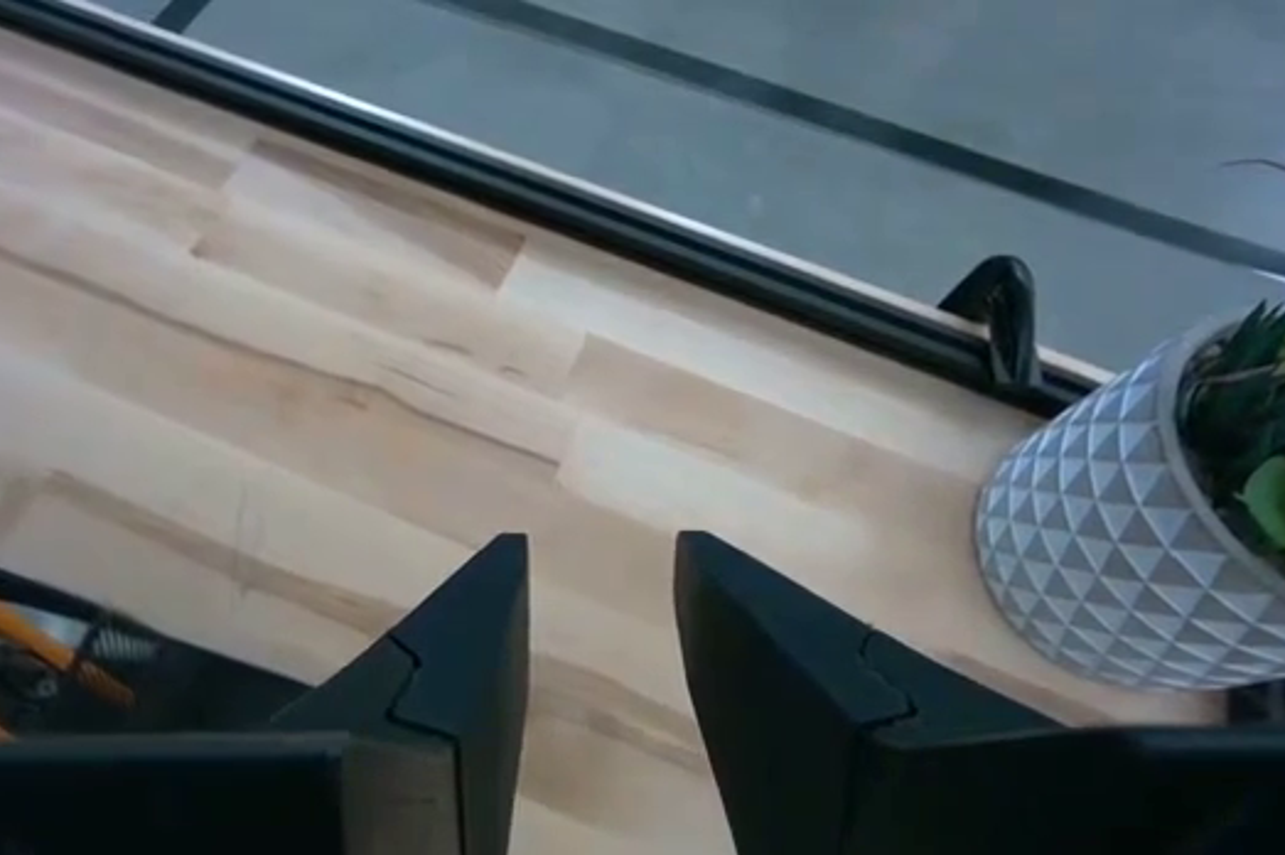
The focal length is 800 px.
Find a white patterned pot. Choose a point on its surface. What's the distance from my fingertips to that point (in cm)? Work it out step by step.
Where the fingertips would meet: pixel (618, 576), depth ≈ 10.9 cm
White patterned pot: pixel (1131, 588), depth ≈ 30.0 cm
Ahead = object depth - fingertip depth = 30.0 - 10.9 = 19.1 cm
Right of the fingertips ≈ 21.4 cm
Down from the fingertips ≈ 3.8 cm
Distance = sqrt(ahead^2 + right^2 + down^2) = sqrt(19.1^2 + 21.4^2 + 3.8^2) = 28.9 cm
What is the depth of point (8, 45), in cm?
49.0
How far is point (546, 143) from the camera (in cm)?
162.2
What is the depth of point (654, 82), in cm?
170.8
